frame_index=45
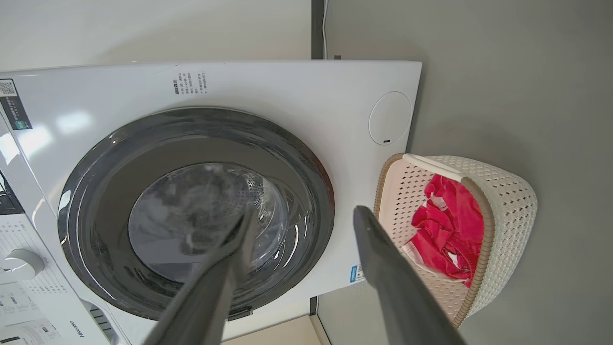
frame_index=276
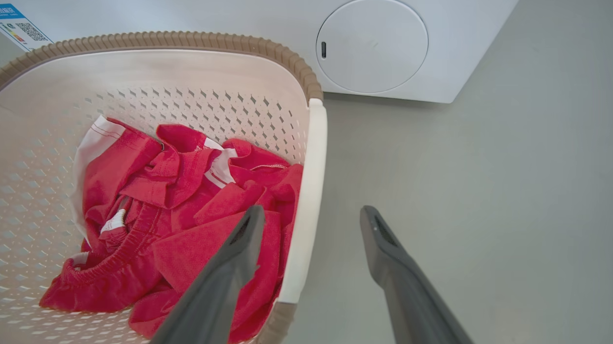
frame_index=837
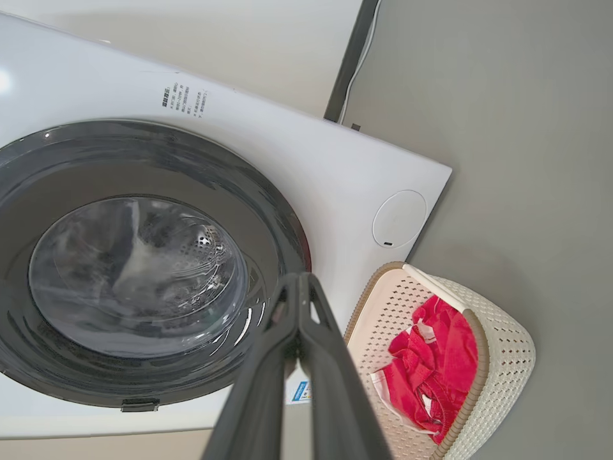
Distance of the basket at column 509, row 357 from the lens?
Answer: 36 cm
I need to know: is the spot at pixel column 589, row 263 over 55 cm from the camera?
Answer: Nope
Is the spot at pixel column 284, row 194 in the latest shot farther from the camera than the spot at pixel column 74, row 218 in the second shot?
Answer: Yep
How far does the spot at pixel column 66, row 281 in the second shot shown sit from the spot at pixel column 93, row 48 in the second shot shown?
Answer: 19 cm
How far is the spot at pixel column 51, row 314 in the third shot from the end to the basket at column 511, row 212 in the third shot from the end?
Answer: 85 cm
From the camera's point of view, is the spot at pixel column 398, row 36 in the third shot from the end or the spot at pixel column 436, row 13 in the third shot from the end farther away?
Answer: The spot at pixel column 398, row 36 in the third shot from the end
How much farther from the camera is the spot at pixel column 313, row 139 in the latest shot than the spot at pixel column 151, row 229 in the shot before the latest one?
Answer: 25 cm
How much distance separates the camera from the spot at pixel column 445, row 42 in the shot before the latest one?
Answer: 22 cm
